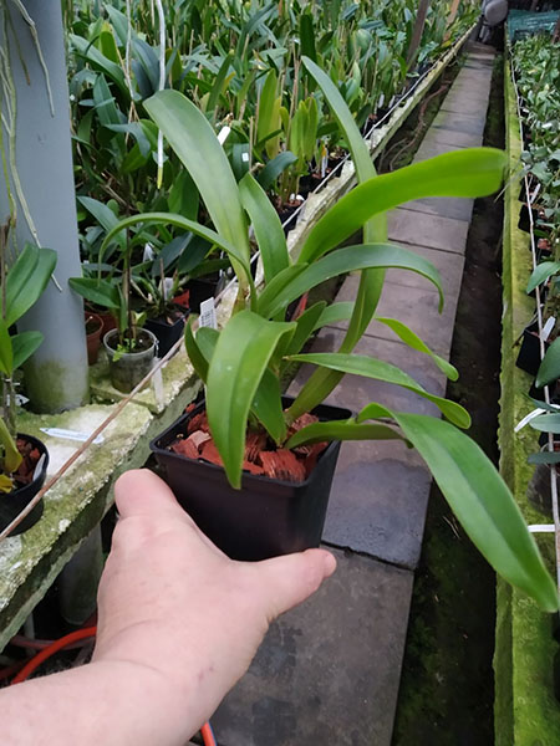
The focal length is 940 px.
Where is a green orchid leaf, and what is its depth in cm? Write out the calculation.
Position in the image: (405, 190)
Opposite edges: (308, 235), (502, 153)
Apparent size = sqrt((502 - 308)^2 + (235 - 153)^2) = 211 px
Physical size ≈ 14.3 cm
Distance = focal length * physical size / apparent size = 940 * 14.3 / 211 = 63.7 cm
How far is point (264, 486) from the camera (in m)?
0.69
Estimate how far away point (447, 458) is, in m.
0.62
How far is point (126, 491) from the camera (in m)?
0.70
